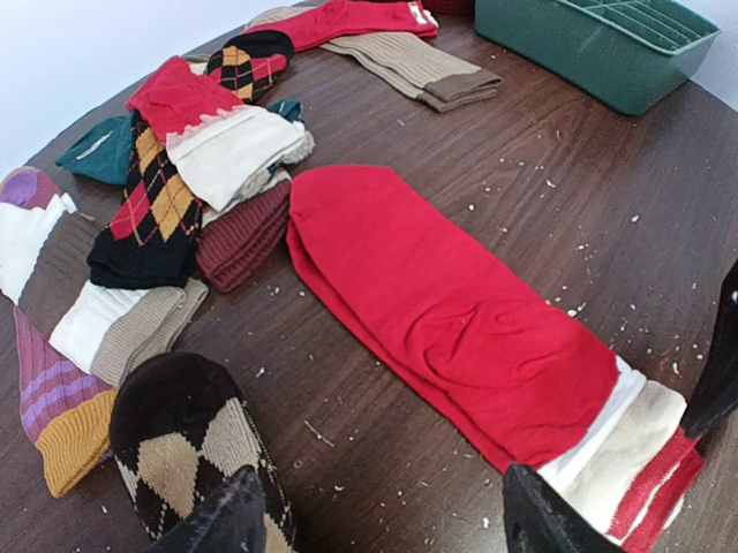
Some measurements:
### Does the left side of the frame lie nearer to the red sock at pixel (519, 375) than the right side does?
No.

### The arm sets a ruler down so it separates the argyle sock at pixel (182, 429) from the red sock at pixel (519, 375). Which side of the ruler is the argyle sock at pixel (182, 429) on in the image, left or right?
Left.

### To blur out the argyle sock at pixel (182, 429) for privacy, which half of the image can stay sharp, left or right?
Right.

